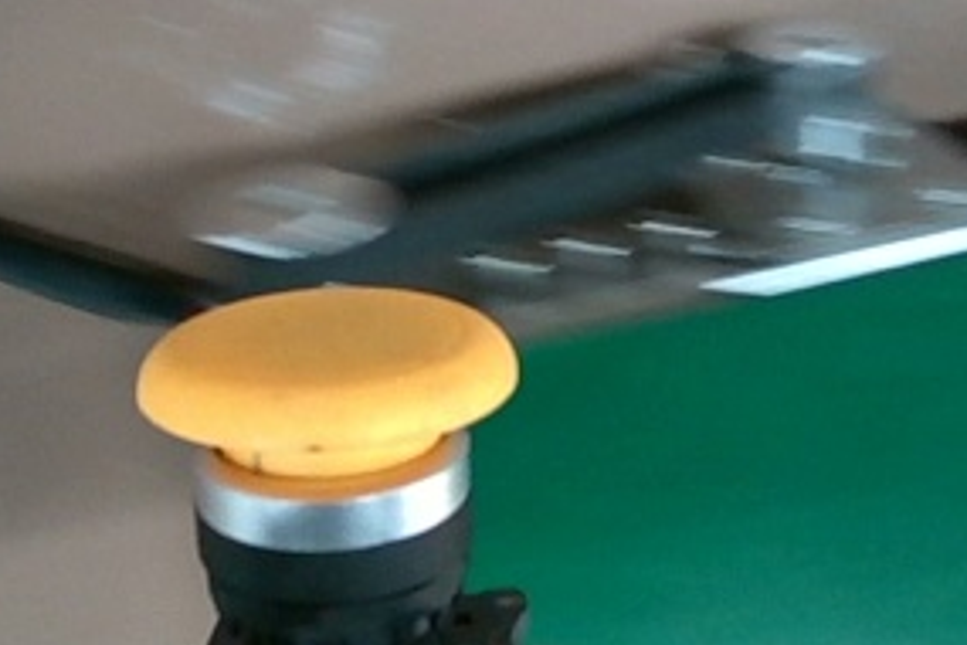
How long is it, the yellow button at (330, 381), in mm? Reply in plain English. From one end to the other, the yellow button at (330, 381) is roughly 39 millimetres.
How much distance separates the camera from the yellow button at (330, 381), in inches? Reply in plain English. The camera sees the yellow button at (330, 381) at a depth of 5.3 inches.
